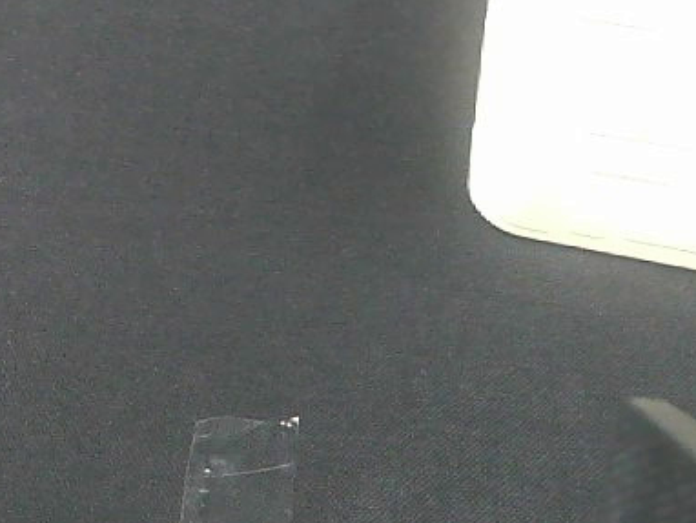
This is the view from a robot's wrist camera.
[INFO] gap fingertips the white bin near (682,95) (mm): 285
